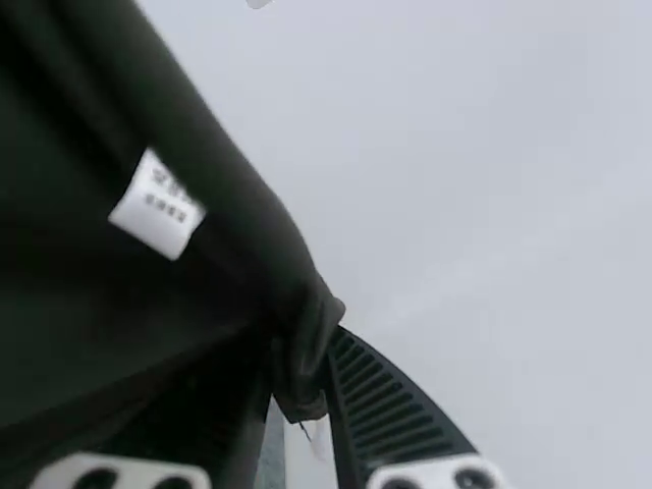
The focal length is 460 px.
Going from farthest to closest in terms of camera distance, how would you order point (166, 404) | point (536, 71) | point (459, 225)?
point (459, 225), point (536, 71), point (166, 404)

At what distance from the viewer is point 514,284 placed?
0.64 m

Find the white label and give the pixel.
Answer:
[158, 209]

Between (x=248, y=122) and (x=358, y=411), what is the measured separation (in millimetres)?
565

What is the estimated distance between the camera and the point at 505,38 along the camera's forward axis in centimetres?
54.6

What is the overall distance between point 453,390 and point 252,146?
434 mm

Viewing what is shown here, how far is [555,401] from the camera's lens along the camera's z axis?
1.875 feet

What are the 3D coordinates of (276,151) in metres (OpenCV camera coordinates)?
(-0.080, -0.127, 0.621)

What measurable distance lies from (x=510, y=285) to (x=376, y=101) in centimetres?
31.1

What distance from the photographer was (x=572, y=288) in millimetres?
600

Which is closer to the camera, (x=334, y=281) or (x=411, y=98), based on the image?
(x=411, y=98)

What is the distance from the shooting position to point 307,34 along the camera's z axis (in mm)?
562

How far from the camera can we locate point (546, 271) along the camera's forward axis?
62.2 centimetres

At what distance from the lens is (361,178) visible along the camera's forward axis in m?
0.62

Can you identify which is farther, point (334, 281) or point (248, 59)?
point (334, 281)

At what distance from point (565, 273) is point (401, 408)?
1.941 feet

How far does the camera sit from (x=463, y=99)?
575 mm

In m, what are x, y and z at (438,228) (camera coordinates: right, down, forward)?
(0.144, -0.023, 0.644)
